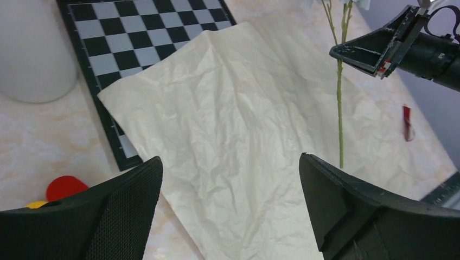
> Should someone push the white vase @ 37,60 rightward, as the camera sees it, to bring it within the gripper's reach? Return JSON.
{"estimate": "yes"}
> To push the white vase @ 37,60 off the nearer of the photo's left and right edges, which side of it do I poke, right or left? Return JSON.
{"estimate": "right"}
